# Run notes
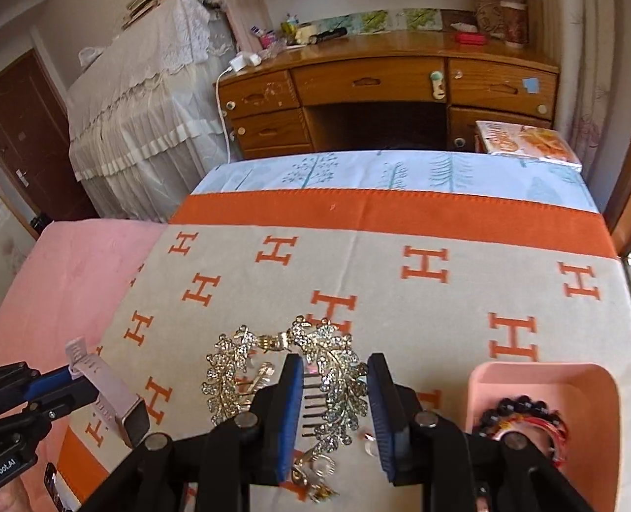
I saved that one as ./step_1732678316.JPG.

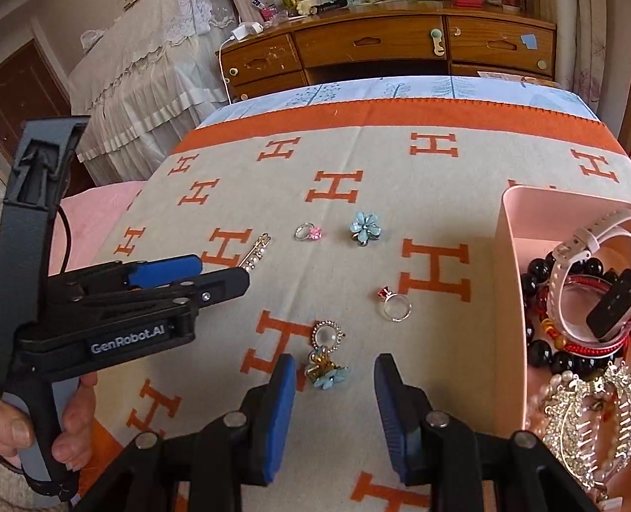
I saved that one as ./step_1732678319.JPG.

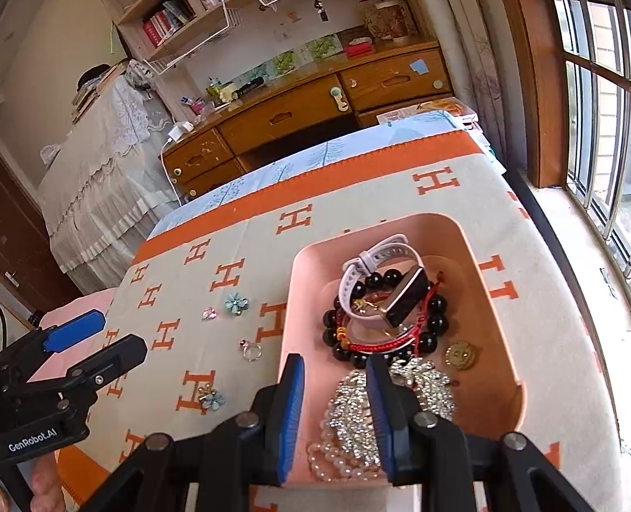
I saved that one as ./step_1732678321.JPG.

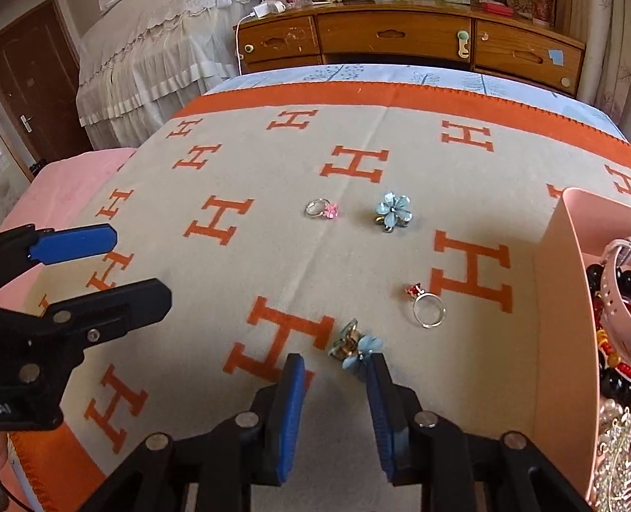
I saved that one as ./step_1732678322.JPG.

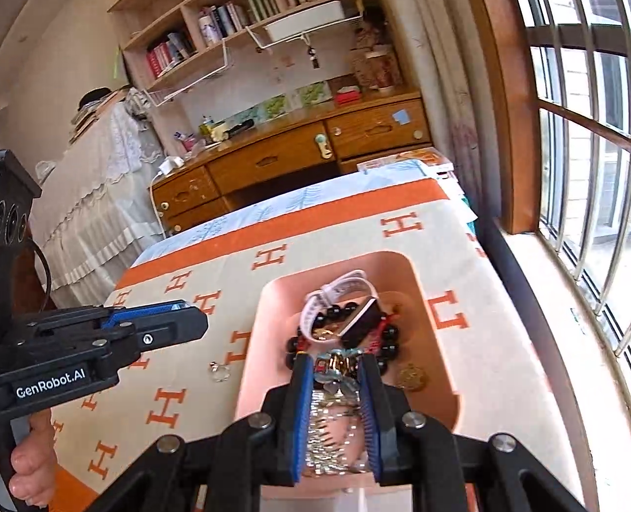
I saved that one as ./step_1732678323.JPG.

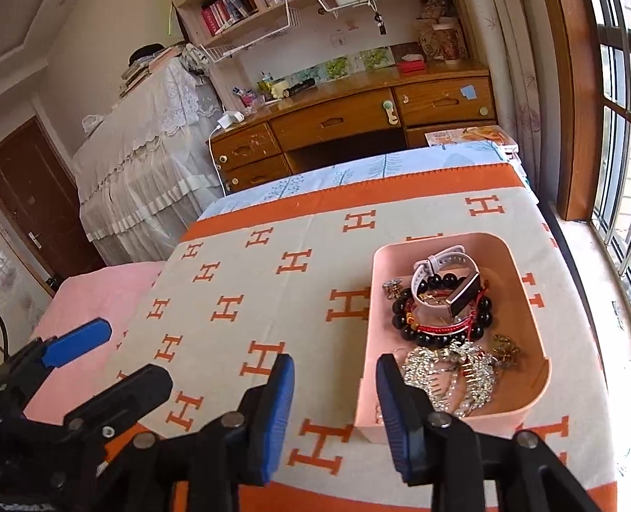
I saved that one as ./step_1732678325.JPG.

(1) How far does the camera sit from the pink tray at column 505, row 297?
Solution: About 9 inches.
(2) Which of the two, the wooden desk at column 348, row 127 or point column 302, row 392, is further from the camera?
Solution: The wooden desk at column 348, row 127.
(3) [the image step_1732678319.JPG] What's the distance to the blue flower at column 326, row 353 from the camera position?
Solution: About 7 inches.
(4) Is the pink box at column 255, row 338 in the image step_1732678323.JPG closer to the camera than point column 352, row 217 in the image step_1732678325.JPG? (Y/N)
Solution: Y.
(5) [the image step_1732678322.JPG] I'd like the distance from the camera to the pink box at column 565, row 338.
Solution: About 3 inches.
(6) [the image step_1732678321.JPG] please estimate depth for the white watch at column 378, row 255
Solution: About 9 inches.
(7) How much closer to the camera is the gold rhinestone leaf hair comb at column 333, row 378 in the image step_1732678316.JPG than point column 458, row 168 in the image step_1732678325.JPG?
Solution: 12 inches.
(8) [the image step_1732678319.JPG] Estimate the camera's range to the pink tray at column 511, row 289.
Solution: About 5 inches.
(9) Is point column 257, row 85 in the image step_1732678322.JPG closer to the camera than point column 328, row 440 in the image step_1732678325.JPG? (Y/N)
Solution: N.
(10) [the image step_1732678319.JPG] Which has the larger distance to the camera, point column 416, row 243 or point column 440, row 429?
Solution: Point column 416, row 243.
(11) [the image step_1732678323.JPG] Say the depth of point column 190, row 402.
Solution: About 9 inches.
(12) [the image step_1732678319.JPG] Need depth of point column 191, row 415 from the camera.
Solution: About 6 inches.
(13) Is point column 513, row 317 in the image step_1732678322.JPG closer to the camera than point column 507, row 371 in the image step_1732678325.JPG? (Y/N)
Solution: Y.
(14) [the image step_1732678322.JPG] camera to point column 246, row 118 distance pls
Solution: About 13 inches.
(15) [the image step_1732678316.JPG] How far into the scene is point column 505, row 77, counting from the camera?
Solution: About 24 inches.
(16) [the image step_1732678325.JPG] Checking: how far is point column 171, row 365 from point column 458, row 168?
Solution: About 20 inches.
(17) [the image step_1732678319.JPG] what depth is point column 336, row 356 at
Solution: About 6 inches.
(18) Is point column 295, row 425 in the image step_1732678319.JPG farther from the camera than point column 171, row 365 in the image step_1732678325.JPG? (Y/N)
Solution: N.
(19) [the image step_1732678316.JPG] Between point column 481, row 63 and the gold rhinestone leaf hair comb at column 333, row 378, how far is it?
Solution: About 35 inches.
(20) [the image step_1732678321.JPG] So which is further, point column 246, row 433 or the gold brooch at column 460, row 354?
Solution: The gold brooch at column 460, row 354.
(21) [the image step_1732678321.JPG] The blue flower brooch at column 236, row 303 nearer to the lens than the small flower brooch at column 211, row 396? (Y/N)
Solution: N.
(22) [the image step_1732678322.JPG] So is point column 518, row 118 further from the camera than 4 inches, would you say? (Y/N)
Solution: Y.
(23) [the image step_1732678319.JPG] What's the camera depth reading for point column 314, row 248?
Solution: About 9 inches.
